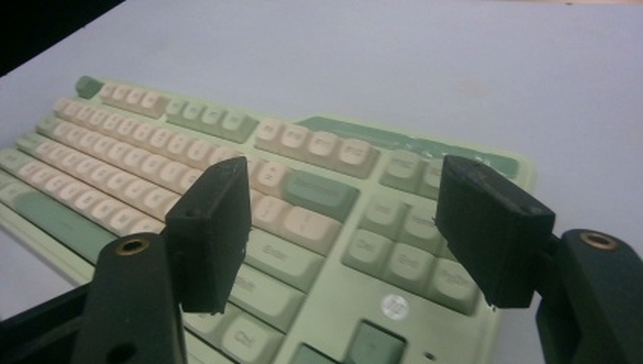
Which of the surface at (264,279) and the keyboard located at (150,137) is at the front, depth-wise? The surface at (264,279) is closer.
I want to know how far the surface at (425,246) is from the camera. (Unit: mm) Its depth is about 140 millimeters.
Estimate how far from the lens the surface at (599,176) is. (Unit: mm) 179 millimeters from the camera.
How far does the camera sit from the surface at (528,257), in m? The surface at (528,257) sits about 0.074 meters away.
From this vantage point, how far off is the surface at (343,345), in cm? The depth is 12.9 centimeters.
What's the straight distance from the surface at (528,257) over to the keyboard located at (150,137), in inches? 8.9 inches
